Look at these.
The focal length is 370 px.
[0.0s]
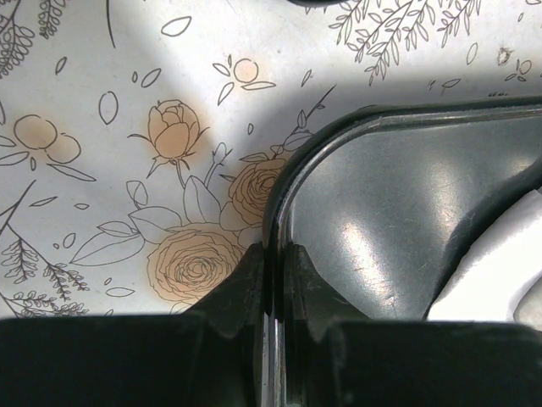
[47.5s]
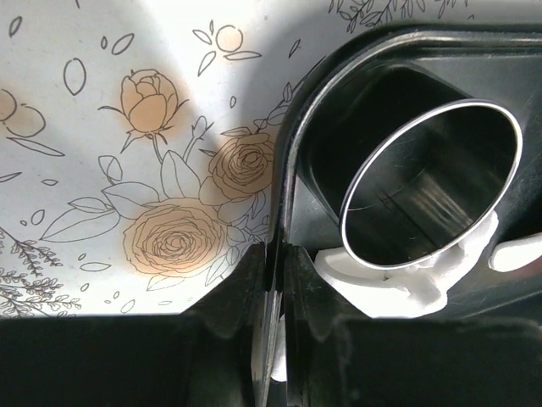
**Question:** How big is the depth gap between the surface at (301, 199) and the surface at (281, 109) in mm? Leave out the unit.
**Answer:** 24

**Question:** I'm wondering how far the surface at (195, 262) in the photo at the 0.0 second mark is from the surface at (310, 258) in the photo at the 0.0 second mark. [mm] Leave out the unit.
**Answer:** 50

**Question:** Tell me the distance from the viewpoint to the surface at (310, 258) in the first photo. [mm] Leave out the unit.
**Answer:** 160

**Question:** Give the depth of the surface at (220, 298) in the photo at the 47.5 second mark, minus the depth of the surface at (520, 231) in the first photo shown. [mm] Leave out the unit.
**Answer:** -86

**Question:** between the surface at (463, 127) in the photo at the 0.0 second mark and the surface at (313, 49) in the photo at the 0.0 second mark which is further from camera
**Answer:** surface at (463, 127) in the photo at the 0.0 second mark

